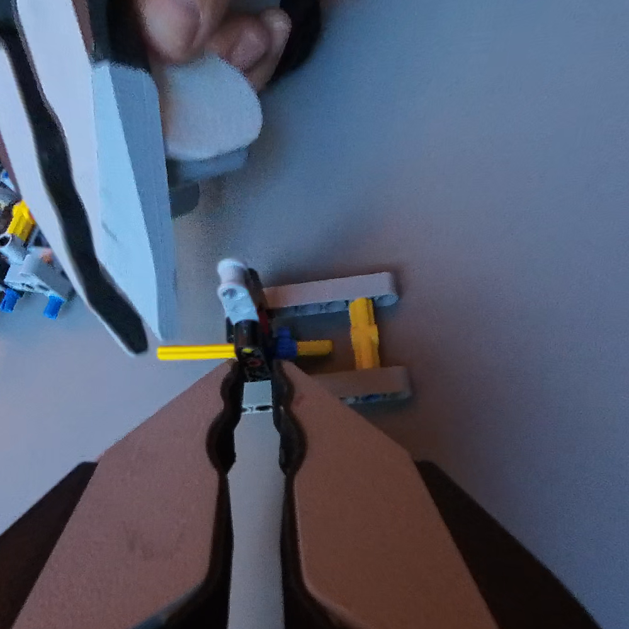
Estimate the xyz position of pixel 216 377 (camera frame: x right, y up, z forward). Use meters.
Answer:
(-0.025, -0.017, 0.120)

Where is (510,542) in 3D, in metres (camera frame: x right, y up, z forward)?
(0.030, -0.036, 0.077)

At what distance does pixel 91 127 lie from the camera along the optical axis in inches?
5.00

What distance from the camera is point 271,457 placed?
0.154 meters

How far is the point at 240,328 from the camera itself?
0.138m

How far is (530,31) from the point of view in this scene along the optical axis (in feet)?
0.681

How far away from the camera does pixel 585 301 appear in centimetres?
15.6

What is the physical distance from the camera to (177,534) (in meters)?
0.073

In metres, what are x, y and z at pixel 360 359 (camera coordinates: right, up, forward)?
(0.012, -0.016, 0.157)

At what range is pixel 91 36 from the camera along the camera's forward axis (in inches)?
4.77

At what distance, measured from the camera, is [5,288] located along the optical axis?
208mm

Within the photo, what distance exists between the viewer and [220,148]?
15.3cm
